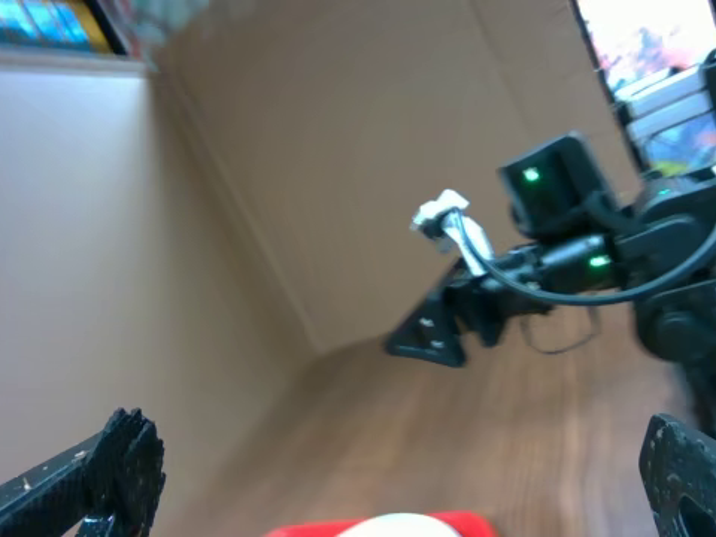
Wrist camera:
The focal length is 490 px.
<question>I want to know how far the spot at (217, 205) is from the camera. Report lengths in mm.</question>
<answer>1066 mm</answer>
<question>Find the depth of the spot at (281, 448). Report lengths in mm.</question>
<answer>801 mm</answer>
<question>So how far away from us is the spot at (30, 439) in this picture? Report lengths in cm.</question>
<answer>64.4 cm</answer>
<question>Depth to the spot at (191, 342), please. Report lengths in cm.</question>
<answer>89.4 cm</answer>
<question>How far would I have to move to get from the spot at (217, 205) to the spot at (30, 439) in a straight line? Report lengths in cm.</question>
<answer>56.1 cm</answer>
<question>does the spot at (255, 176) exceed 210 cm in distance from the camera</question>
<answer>no</answer>
